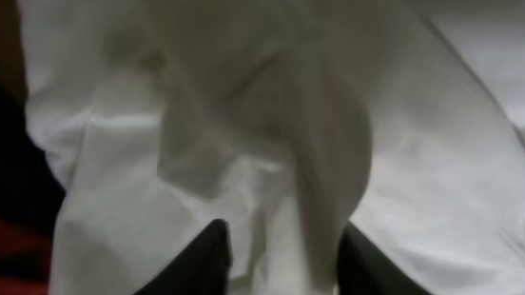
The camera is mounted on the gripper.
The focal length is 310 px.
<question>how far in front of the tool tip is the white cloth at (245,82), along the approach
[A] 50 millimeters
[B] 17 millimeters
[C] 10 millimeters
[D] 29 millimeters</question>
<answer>D</answer>
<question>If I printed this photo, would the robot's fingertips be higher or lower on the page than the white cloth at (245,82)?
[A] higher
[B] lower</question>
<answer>B</answer>
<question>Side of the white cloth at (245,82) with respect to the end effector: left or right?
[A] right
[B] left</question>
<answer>B</answer>
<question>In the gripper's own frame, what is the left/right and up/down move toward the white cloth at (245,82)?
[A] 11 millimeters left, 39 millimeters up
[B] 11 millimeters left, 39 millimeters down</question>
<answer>A</answer>
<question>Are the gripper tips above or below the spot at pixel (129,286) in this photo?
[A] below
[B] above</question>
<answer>B</answer>
